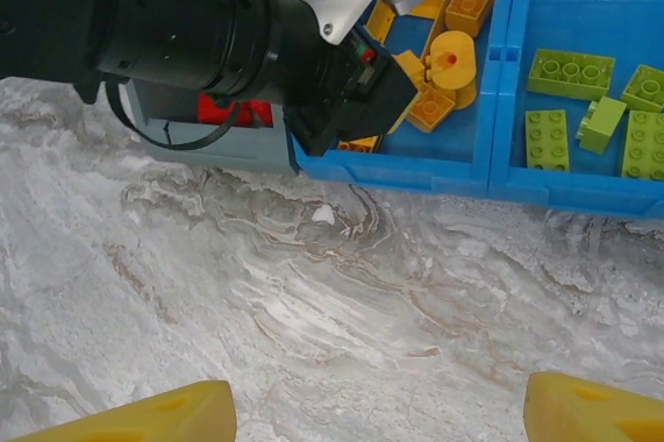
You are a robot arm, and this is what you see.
Q1. how wide would u say the lime green lego at x=559, y=73 is
A rough figure will do. Spell it out.
A1. Four centimetres

Q2. Need to know how long the lime green lego at x=559, y=73 is before moving on. A rough figure will do. Spell it out.
A2. Six centimetres

Q3. please estimate depth for the blue bin at x=663, y=7
A rough figure will do. Spell it out.
A3. Forty centimetres

